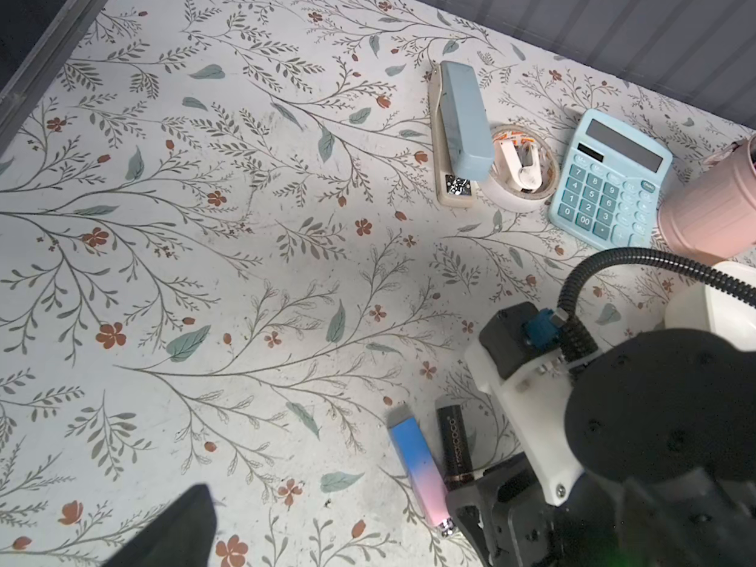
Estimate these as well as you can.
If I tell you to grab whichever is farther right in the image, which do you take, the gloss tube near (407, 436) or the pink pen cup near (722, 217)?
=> the pink pen cup
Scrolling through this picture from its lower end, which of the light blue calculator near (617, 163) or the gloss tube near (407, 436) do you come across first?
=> the gloss tube
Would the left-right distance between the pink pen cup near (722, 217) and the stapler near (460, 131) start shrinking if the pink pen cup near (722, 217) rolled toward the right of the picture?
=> no
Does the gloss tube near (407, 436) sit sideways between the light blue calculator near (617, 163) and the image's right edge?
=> no
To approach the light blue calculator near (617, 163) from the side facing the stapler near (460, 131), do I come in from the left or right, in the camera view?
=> left
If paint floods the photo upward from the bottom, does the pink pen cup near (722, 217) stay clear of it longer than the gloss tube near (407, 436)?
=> yes
